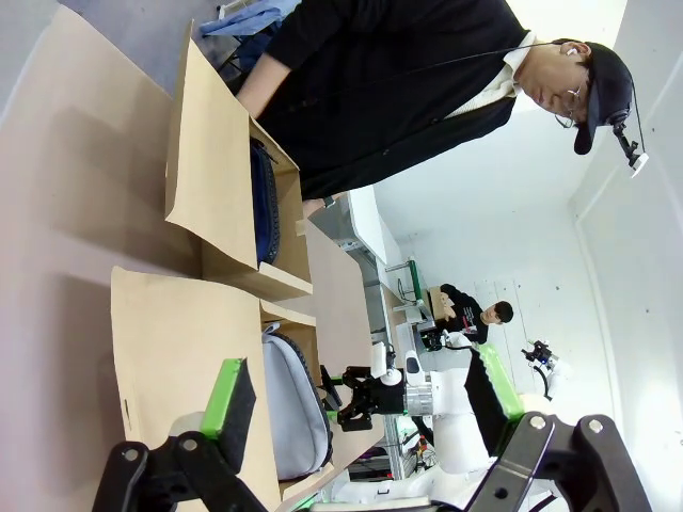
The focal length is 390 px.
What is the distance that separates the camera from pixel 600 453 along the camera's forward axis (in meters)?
0.07

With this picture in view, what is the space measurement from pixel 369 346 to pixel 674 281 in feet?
8.60

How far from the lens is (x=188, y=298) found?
0.33 meters

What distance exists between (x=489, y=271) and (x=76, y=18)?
381.3 cm

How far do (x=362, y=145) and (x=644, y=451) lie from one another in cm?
369.5

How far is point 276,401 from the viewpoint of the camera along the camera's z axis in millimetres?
464

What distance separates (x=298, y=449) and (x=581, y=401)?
11.952ft

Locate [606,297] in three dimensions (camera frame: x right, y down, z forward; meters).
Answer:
(2.598, 0.347, 3.166)

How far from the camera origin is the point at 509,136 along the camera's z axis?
9.080 feet

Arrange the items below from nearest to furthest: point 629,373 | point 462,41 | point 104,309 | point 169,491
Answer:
point 169,491, point 104,309, point 462,41, point 629,373

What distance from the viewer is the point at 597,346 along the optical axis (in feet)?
10.29

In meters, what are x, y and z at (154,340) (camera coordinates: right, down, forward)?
(-0.153, 0.065, 0.287)

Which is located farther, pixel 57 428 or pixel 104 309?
pixel 104 309

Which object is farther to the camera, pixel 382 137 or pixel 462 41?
pixel 382 137

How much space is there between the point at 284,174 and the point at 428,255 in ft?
11.02

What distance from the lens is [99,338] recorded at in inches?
12.11

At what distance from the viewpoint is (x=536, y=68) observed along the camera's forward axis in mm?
621

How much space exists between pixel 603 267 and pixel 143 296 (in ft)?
13.07

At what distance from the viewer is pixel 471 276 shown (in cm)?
369.8

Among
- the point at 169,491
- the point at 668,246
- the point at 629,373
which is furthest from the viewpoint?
the point at 629,373

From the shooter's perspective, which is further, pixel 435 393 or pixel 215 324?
pixel 435 393

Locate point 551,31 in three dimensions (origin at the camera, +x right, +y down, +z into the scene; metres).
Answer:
(1.464, -1.606, 2.082)

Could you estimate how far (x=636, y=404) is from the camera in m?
2.60
